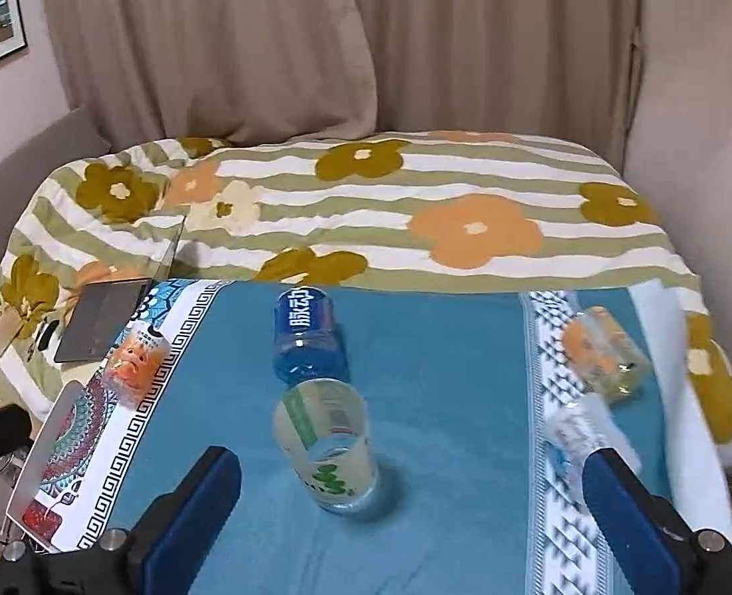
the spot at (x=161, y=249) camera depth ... 101.7 centimeters
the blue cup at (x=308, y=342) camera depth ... 36.8 centimeters
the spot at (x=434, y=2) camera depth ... 110.1 centimeters
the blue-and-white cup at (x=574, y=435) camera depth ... 26.9 centimeters
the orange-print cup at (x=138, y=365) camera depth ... 39.9 centimeters
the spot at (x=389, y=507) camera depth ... 30.3 centimeters
